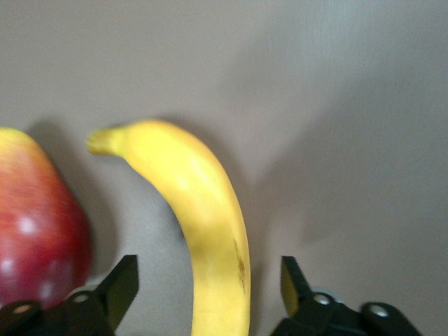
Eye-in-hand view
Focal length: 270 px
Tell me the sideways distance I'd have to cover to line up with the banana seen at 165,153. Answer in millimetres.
23 millimetres left.

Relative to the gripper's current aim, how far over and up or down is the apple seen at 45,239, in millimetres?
92 millimetres left; 24 millimetres up.

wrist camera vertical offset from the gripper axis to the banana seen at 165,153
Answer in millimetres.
73 millimetres up.

